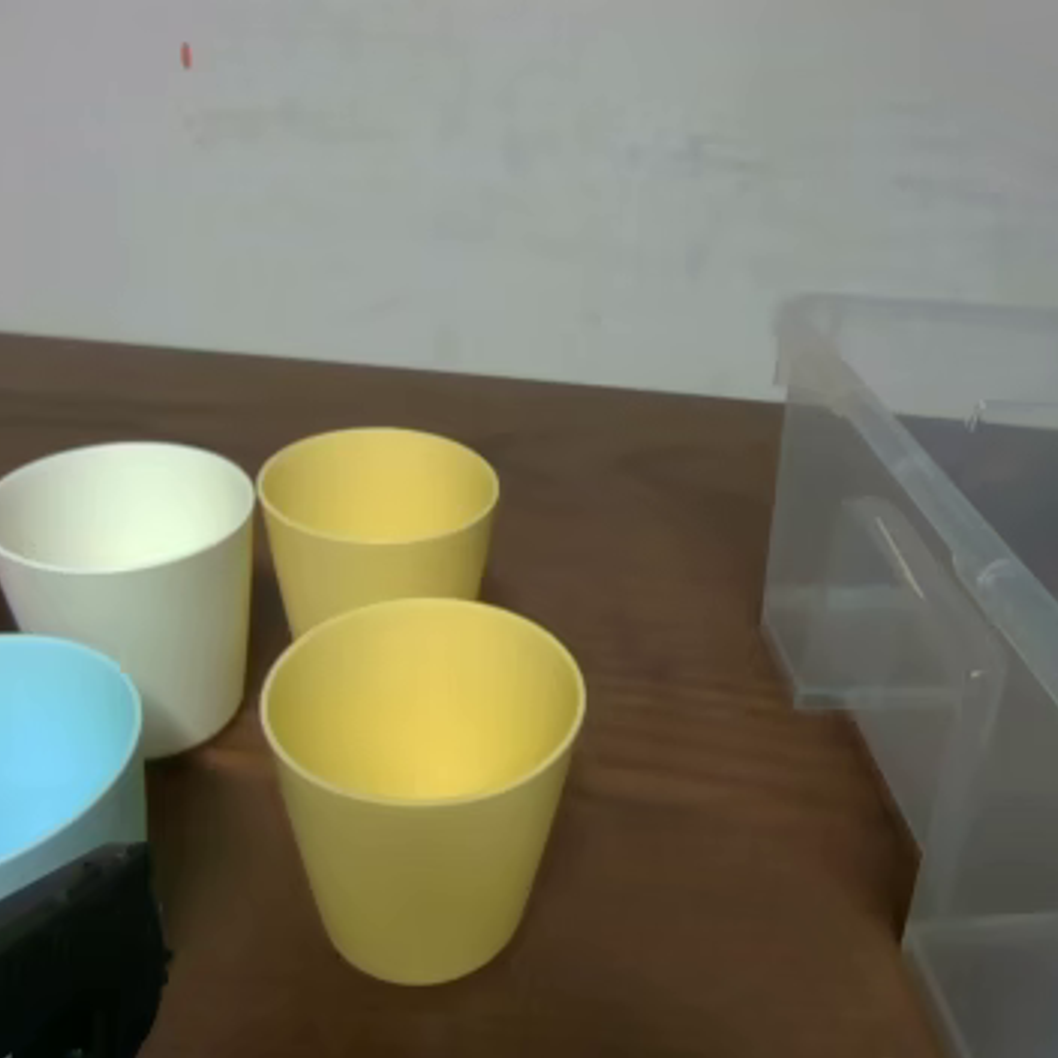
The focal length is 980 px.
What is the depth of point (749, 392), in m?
0.611
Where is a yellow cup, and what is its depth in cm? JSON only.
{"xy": [419, 764], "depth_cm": 28.0}
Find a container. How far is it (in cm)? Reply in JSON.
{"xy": [996, 629], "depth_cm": 22.6}
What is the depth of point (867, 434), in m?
0.281
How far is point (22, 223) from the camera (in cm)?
55.1
